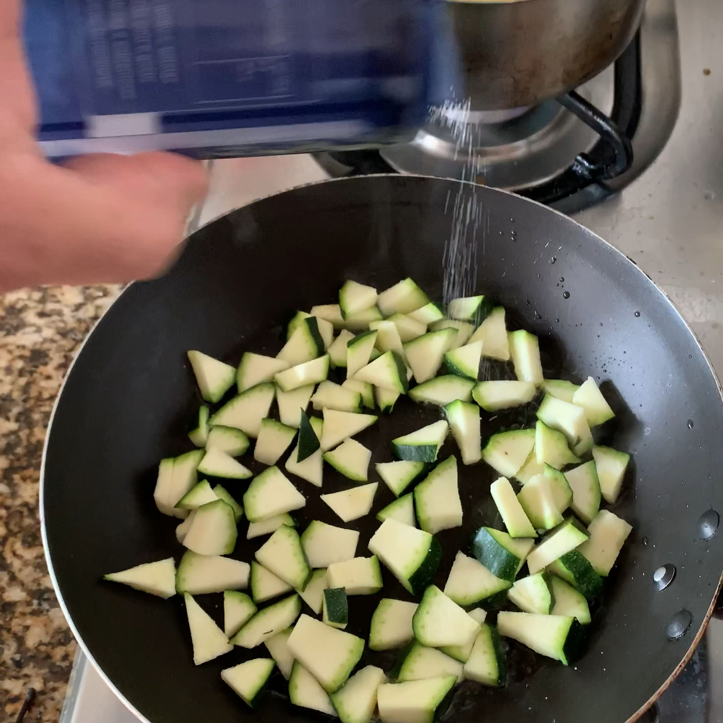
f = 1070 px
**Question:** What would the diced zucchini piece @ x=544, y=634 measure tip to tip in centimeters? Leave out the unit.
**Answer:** 3.4

